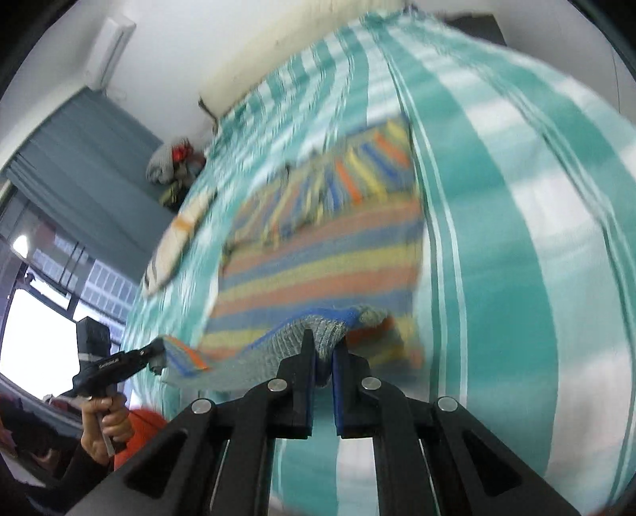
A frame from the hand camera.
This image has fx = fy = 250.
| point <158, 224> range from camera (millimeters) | 1909 |
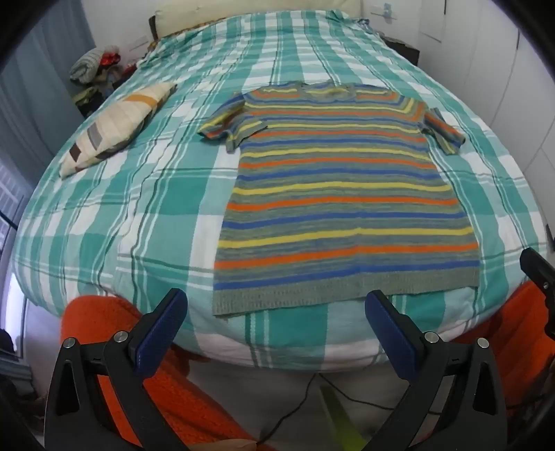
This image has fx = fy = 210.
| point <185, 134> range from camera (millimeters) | 405 |
